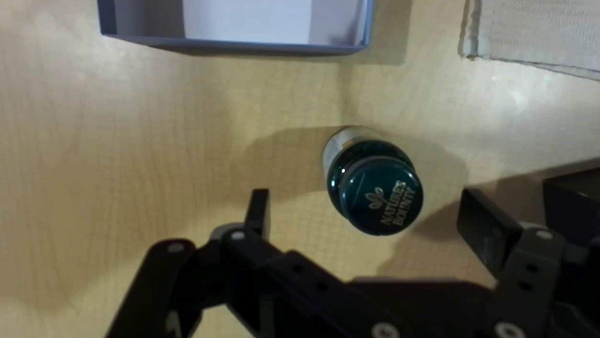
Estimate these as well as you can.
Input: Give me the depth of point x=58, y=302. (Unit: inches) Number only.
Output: 12.1
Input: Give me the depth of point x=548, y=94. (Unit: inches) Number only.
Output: 10.3
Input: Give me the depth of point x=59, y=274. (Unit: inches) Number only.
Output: 11.9
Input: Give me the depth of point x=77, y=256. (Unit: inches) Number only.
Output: 11.7
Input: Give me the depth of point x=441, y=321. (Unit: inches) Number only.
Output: 3.2
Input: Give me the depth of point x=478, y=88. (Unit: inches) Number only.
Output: 10.3
